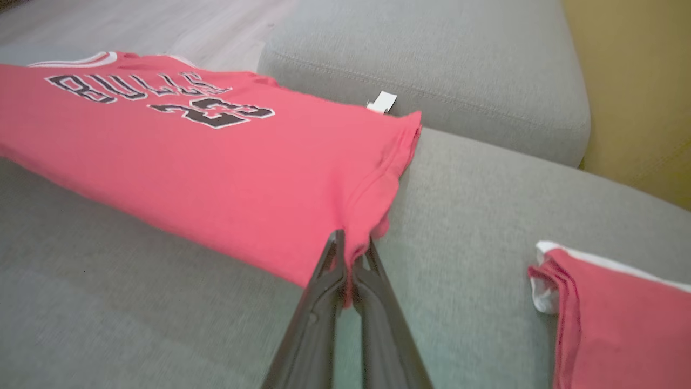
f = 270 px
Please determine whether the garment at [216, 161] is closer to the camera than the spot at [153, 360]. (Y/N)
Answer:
N
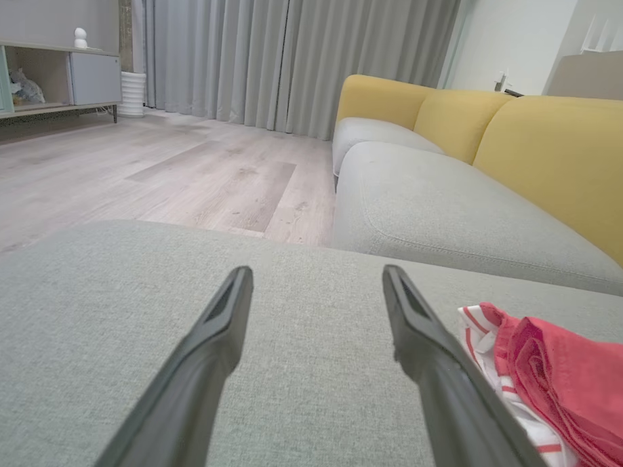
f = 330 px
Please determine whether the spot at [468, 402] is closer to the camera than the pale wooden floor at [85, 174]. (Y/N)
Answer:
Y
